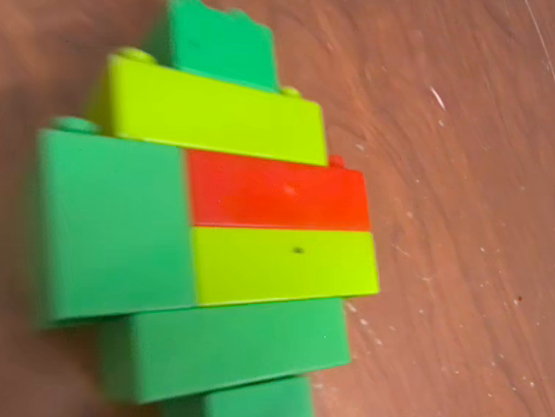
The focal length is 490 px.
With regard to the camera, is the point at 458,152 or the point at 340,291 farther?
the point at 458,152

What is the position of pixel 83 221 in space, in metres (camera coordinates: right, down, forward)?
(-0.042, 0.003, 0.111)

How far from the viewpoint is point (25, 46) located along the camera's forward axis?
144 mm

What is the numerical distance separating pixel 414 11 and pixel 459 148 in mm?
66

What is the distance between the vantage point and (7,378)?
122 mm

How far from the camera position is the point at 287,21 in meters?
0.20

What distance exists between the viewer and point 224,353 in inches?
4.81

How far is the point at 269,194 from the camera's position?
0.14 metres

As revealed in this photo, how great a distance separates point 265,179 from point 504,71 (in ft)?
0.70

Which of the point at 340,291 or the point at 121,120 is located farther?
the point at 340,291

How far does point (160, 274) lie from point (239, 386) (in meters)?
0.04

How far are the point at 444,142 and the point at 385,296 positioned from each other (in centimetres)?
8.6

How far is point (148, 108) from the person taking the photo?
0.13 metres

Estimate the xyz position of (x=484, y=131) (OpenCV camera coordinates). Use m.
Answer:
(0.112, -0.037, 0.266)

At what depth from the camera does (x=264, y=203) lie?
0.14 metres

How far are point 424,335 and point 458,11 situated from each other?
16.8cm

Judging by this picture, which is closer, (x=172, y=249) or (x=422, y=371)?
(x=172, y=249)

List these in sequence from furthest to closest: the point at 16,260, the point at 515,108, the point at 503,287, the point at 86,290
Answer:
the point at 515,108 → the point at 503,287 → the point at 16,260 → the point at 86,290

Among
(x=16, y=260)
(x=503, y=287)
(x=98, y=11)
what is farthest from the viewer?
(x=503, y=287)

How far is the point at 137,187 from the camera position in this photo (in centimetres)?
12.0

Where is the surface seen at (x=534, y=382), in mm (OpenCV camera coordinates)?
(137, 87, 246)

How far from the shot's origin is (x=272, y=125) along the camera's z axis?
149 millimetres
